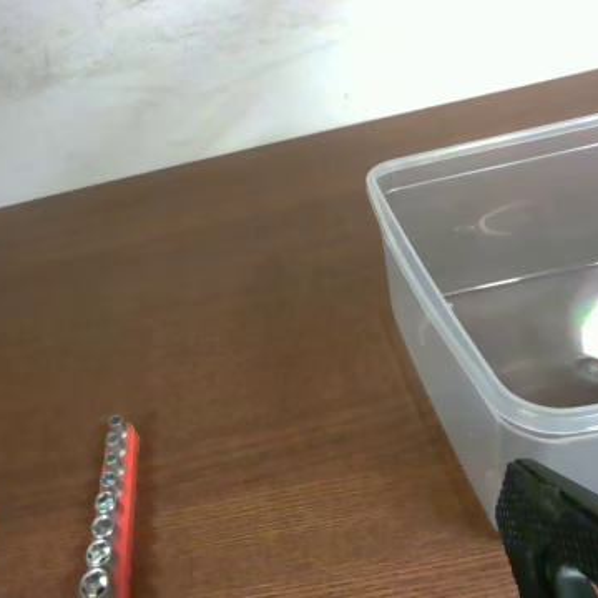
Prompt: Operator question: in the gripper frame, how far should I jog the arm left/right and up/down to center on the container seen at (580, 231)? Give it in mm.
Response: right 202 millimetres, down 33 millimetres

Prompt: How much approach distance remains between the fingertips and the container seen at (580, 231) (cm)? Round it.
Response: 24 centimetres

